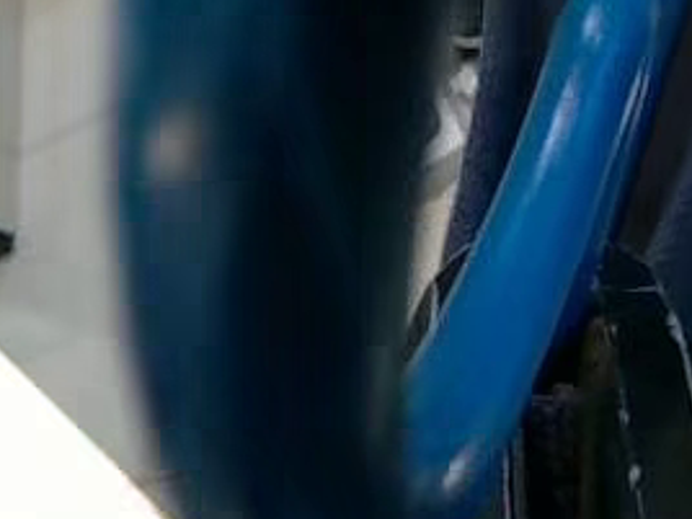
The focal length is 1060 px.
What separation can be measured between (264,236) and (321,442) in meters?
0.017

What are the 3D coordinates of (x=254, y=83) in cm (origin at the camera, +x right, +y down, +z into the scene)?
(-0.7, -1.5, 8.6)

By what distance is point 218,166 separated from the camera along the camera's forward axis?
8.6cm

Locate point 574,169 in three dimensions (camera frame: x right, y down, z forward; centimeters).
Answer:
(2.0, -0.8, 8.8)

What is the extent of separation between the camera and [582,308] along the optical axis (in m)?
0.088

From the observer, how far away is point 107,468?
3.755 ft

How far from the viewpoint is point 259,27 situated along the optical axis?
0.282 ft

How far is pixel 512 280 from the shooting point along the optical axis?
8.5cm

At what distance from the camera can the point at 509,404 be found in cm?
8.2

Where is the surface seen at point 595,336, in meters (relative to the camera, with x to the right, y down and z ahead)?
(0.020, 0.006, 0.084)

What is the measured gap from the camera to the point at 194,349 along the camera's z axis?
8.4 cm

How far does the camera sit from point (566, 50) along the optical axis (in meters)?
0.095

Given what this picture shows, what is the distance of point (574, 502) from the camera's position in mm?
81
